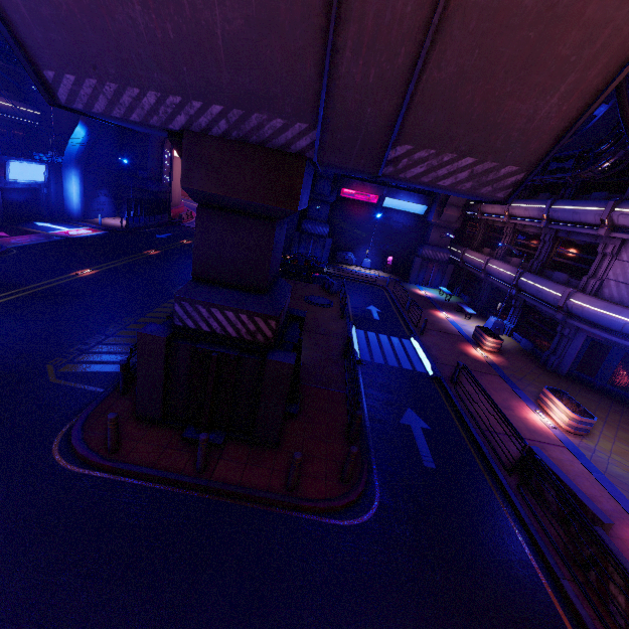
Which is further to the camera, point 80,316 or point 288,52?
point 80,316

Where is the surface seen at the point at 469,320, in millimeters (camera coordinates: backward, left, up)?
(-25214, -12111, -457)

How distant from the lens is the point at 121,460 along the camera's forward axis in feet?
25.1

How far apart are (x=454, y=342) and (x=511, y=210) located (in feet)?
41.6

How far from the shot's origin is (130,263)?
22.0 meters

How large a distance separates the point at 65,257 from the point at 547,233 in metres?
31.3

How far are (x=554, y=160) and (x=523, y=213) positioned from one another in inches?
242

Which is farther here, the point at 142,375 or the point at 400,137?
the point at 142,375

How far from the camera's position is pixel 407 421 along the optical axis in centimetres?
1173

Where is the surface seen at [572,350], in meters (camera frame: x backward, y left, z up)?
(-17.95, -14.30, -2.00)

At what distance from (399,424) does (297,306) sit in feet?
34.7

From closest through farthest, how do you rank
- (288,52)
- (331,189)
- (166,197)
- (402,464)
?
(288,52) < (402,464) < (331,189) < (166,197)

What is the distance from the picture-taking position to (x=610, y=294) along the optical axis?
16.4 metres

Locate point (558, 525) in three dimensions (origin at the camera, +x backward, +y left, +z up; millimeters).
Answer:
(-8511, -6394, -5542)

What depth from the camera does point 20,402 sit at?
8.91 metres

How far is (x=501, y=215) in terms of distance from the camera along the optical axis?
26.8m

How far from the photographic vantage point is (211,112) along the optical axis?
6407 millimetres

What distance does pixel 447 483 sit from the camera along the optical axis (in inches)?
368

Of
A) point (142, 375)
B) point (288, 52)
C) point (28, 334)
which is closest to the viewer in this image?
point (288, 52)

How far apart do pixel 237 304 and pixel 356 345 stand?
959 cm

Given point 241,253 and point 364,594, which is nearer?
point 364,594

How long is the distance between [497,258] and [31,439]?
29837 millimetres

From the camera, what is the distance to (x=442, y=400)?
536 inches
